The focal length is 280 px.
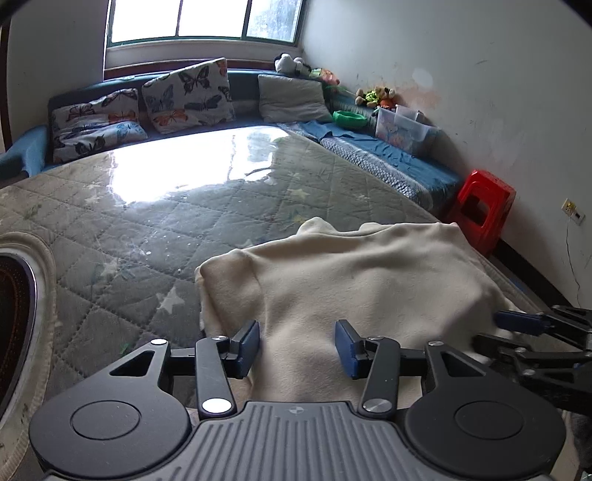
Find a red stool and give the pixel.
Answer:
(481,211)

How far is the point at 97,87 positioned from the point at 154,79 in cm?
41.1

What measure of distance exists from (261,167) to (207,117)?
1.575 meters

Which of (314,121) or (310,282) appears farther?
(314,121)

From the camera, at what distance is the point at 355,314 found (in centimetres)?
16.8

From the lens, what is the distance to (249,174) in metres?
0.362

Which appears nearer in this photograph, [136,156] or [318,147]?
[136,156]

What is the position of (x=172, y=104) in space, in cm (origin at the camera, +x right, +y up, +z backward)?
(-82.0, 101.7, -144.8)

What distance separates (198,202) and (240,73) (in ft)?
6.477

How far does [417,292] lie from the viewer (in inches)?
7.45

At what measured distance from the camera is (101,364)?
135 mm

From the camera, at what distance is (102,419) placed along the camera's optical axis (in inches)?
1.85

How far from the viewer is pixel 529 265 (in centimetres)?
142.7

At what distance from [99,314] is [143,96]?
72.13 inches

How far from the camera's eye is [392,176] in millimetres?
1369

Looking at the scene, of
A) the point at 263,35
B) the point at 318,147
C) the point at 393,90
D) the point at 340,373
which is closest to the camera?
the point at 340,373

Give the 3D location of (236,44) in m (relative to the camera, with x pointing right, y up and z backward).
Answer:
(-0.615, 2.158, -2.059)

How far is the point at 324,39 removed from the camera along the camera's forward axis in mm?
2176
